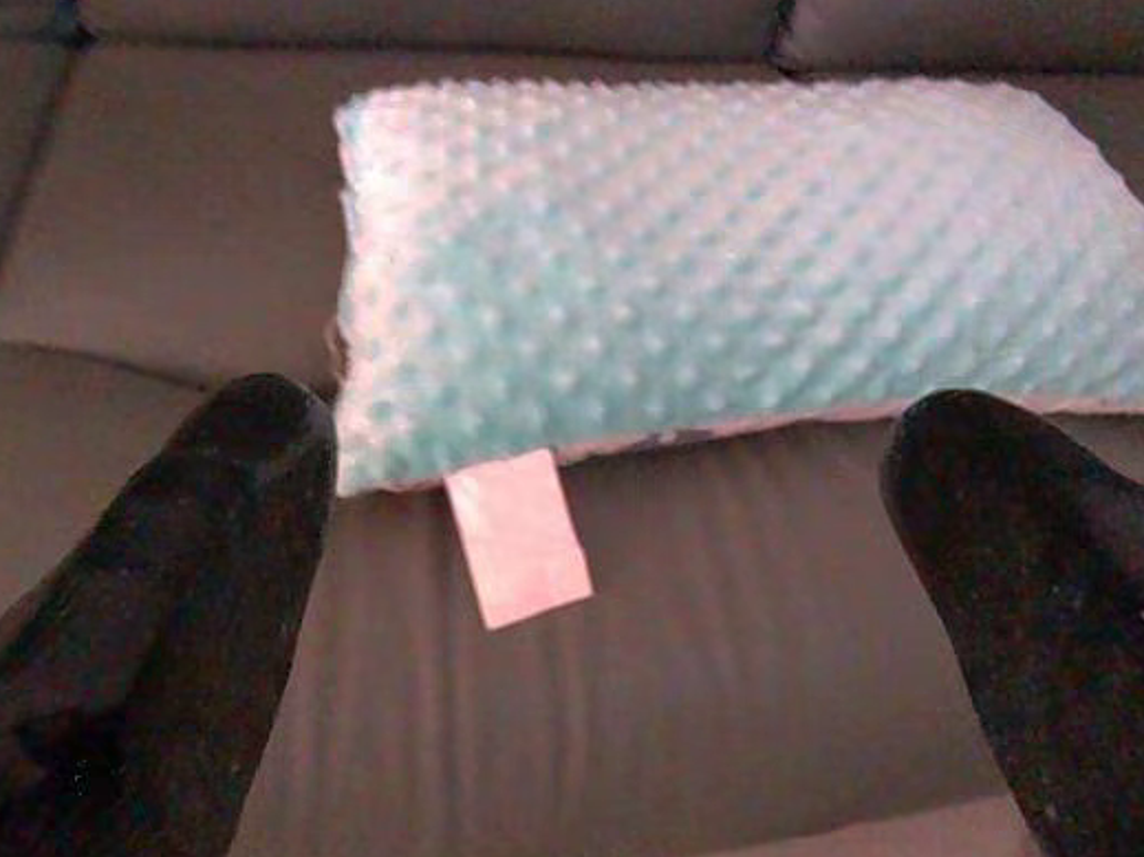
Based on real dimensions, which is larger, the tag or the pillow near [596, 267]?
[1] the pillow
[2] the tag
[1]
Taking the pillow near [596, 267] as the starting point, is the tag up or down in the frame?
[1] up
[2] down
[2]
